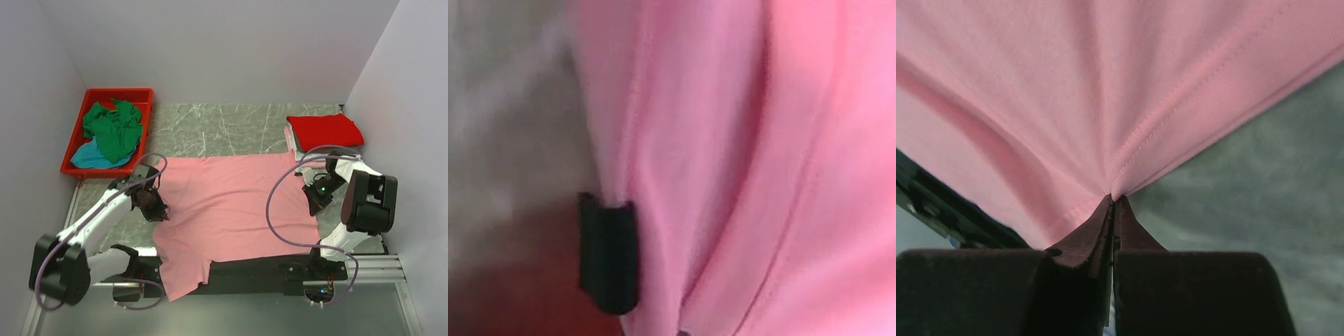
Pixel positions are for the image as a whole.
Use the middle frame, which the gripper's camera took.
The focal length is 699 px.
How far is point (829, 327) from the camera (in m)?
0.229
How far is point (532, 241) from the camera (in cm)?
18.4
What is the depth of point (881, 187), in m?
0.196
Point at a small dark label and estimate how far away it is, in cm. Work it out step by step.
Position in the image: (607, 254)
Edge pixels: (608, 207), (608, 313)
Size in the image = 313 − 207 = 106 px
Real size ≈ 2.4 cm
Distance = focal length × real size ÷ size in the image = 699 × 2.4 ÷ 106 = 15.8 cm
